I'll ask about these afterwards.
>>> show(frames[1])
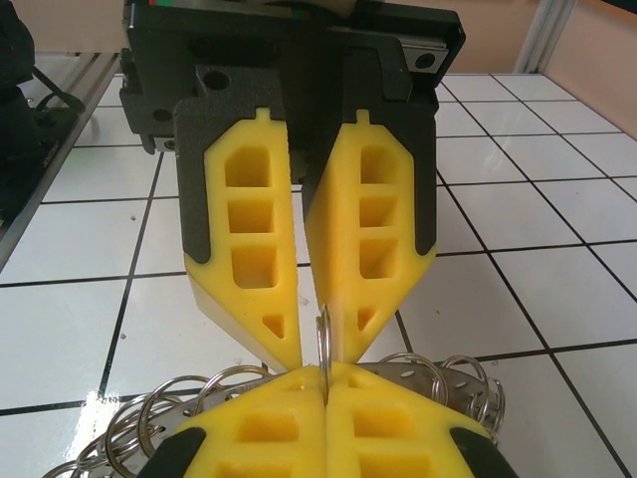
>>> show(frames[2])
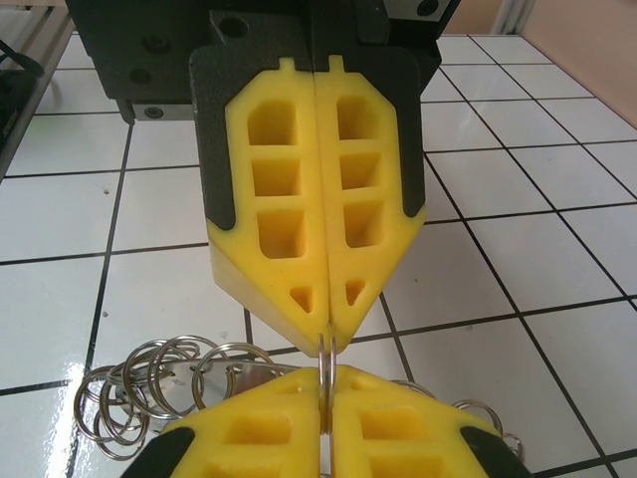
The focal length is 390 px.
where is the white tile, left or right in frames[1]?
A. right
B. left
B.
